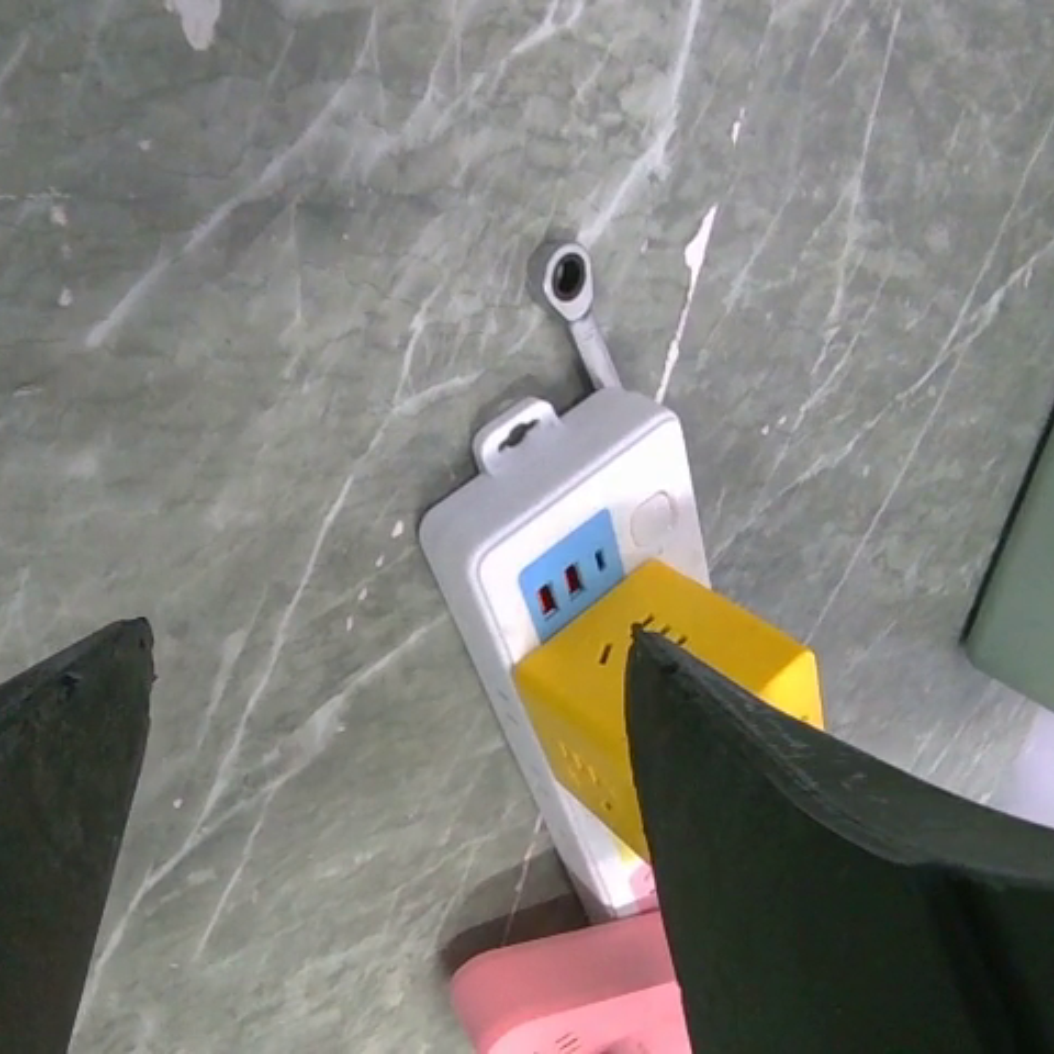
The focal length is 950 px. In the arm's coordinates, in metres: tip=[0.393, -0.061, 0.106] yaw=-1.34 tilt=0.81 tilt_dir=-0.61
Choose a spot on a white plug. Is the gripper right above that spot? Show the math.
White plug: pixel (574, 510)
Spot straight below the gripper: (149, 487)
Offset right in the image ≈ 0.107 m
Offset up in the image ≈ -0.020 m
Image right, in the arm's axes = (cos(yaw), sin(yaw)) = (cos(-1.34), sin(-1.34)) = (0.229, -0.973)
Image up, in the arm's axes = (-sin(yaw), cos(yaw)) = (0.973, 0.229)
Move = offset right × image right + offset up × image up = 0.107 × (0.229, -0.973) + (-0.020) × (0.973, 0.229) = (0.005, -0.109) m
Target = tip + move = (0.393, -0.061) + (0.005, -0.109) = (0.398, -0.170) m
Distance to move = √(0.005² + (-0.109)²) = 0.109 m
Lined up (within 0.02 m)? 0.109 ≥ 0.02, so no
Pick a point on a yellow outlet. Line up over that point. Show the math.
Yellow outlet: pixel (657, 602)
Spot straight below the gripper: (149, 487)
Offset right in the image ≈ 0.129 m
Offset up in the image ≈ -0.049 m
Image right, in the arm's axes = (cos(yaw), sin(yaw)) = (cos(-1.34), sin(-1.34)) = (0.229, -0.973)
Image up, in the arm's axes = (-sin(yaw), cos(yaw)) = (0.973, 0.229)
Move = offset right × image right + offset up × image up = 0.129 × (0.229, -0.973) + (-0.049) × (0.973, 0.229) = (-0.018, -0.137) m
Target = tip + move = (0.393, -0.061) + (-0.018, -0.137) = (0.375, -0.198) m
Distance to move = √((-0.018)² + (-0.137)²) = 0.138 m
Lined up already (within 0.02 m)? 0.138 ≥ 0.02, so no
